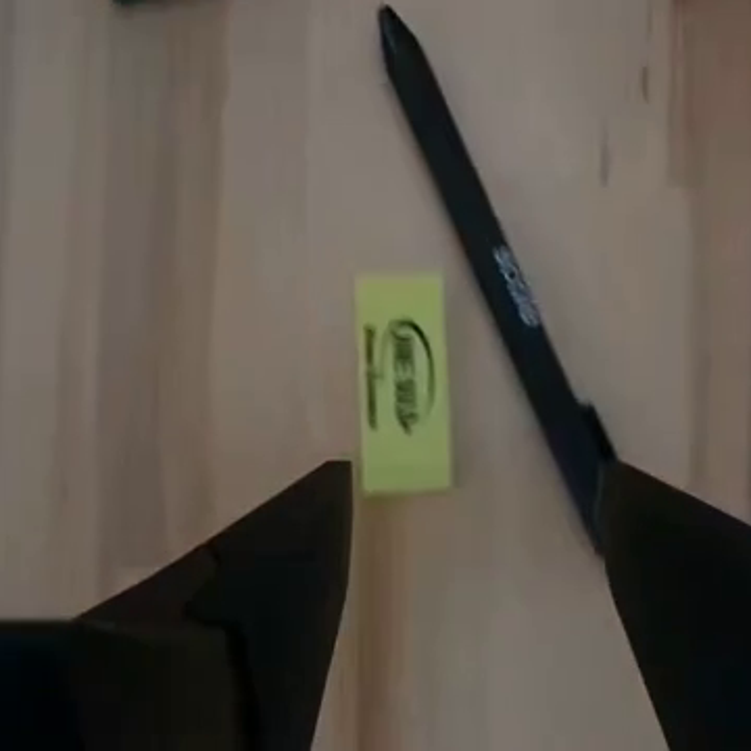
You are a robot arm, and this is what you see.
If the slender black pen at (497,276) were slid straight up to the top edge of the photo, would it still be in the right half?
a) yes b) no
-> a)
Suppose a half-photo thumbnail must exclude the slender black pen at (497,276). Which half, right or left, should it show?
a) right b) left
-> b)
